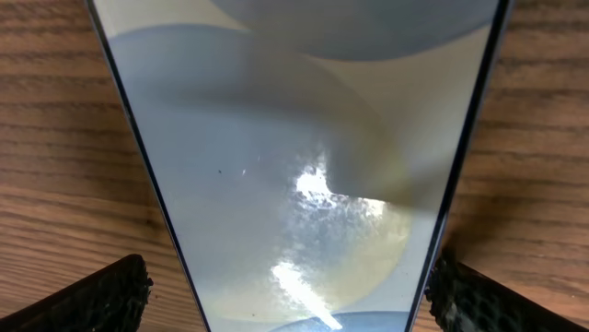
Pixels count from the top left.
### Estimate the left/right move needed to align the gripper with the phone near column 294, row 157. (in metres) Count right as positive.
0.001

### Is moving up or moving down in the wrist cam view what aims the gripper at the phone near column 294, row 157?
up

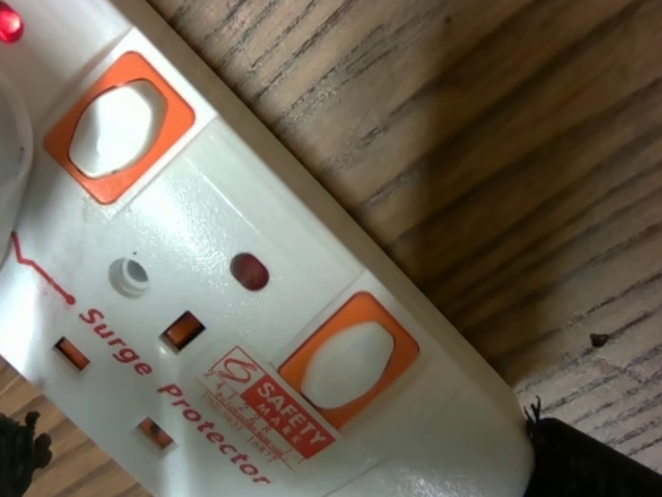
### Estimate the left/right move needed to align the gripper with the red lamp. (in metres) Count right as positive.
-0.043

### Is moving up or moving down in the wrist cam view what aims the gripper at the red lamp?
up

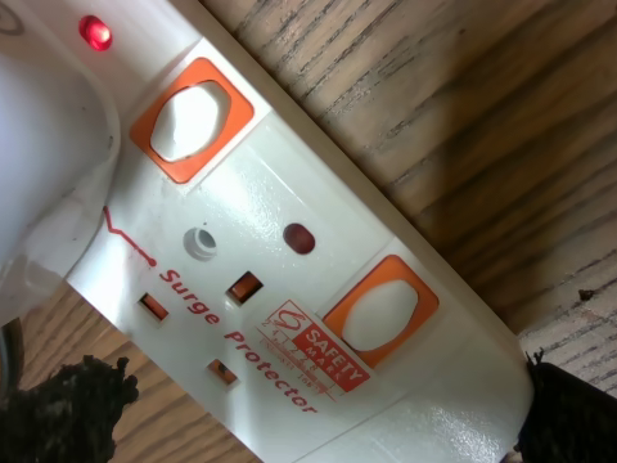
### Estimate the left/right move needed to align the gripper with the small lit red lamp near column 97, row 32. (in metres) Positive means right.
-0.044

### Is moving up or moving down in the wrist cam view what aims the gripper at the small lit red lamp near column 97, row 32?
up

